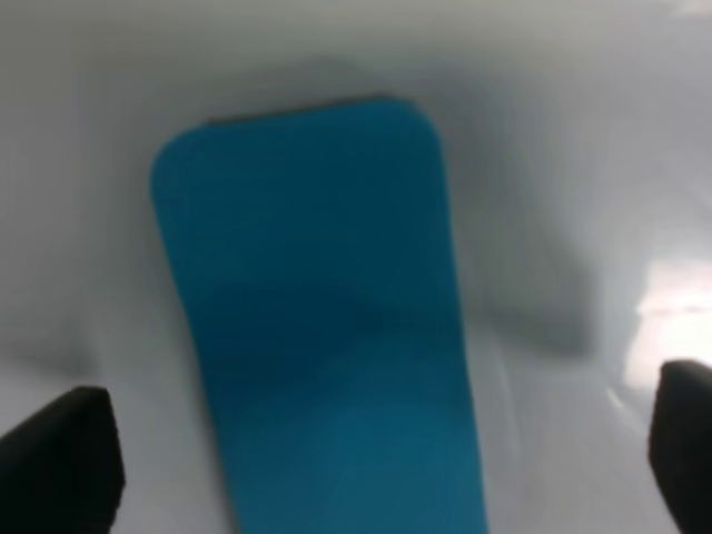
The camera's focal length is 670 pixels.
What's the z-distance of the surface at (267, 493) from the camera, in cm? 15.3 centimetres or so.
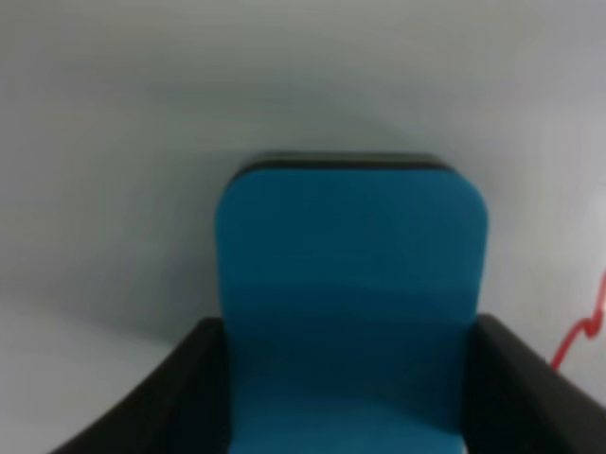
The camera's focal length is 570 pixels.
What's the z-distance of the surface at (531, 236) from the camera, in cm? 13.1 centimetres or so.
